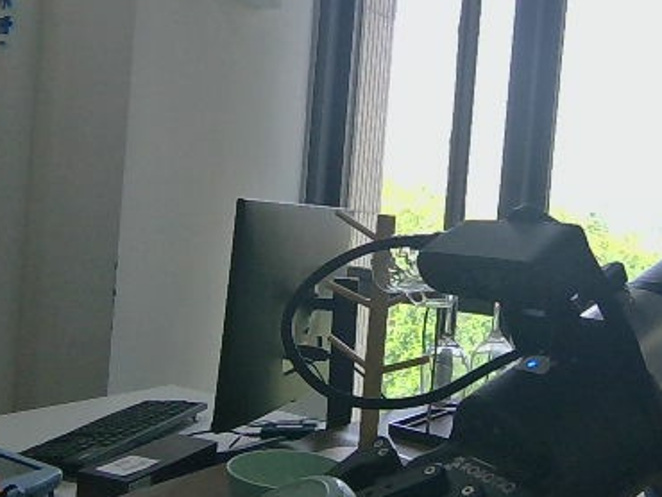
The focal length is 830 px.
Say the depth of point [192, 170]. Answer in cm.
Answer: 265.4
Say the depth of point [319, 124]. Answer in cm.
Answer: 314.8
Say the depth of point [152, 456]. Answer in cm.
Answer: 121.0
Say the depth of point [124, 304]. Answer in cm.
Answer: 247.9
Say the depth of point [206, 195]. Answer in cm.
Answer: 272.3
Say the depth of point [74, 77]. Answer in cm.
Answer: 248.1
